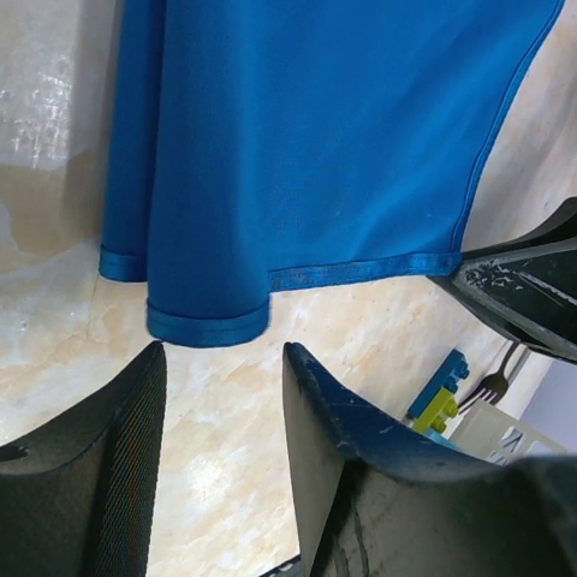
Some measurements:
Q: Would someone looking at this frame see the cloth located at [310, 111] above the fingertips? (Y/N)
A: Y
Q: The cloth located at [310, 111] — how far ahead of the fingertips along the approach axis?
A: 8.9 centimeters
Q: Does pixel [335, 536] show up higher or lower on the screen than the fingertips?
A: lower
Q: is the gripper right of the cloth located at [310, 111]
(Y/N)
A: N
